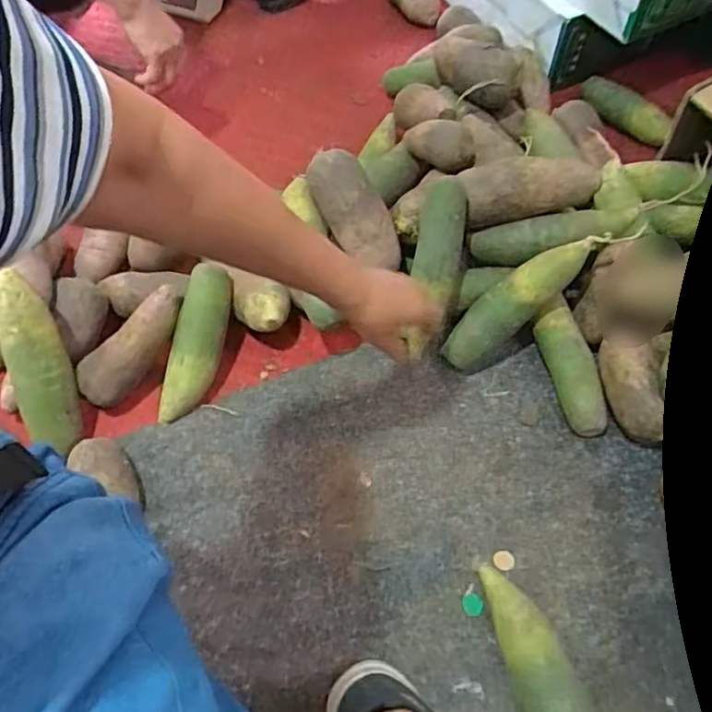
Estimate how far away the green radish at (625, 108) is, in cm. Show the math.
Edges: (581, 83), (667, 137)
Physical span: about 15.5 cm
Span in the image = sqrt((667 - 581)^2 + (137 - 83)^2) = 102 px
Focal length: about 590 px
Depth = focal length * physical span / span in the image = 590 * 15.5 / 102 = 89.7 cm
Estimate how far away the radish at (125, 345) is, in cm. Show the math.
Edges: (81, 394), (181, 298)
Physical span: about 16.2 cm
Span in the image = sqrt((181 - 81)^2 + (394 - 298)^2) = 139 px
Depth = focal length * physical span / span in the image = 590 * 16.2 / 139 = 68.8 cm
